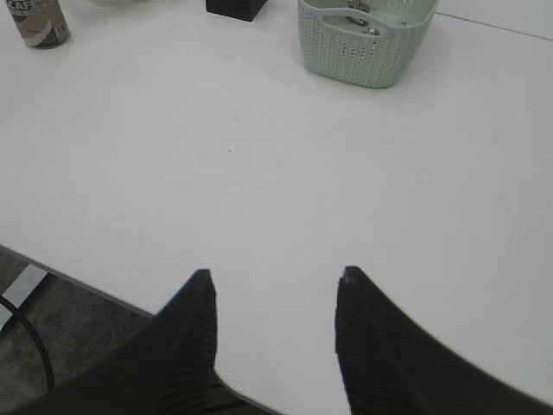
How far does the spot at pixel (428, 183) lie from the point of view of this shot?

43.2 cm

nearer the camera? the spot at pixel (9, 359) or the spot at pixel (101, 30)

the spot at pixel (101, 30)

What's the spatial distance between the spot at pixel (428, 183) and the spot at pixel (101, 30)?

47.4 cm

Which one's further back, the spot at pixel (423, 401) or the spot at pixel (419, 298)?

the spot at pixel (419, 298)

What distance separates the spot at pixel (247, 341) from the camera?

33.1 cm

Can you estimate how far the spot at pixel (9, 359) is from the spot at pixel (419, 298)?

106.0 cm

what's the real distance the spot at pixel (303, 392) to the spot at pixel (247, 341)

5.5 cm

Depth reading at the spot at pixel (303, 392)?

31.0 cm

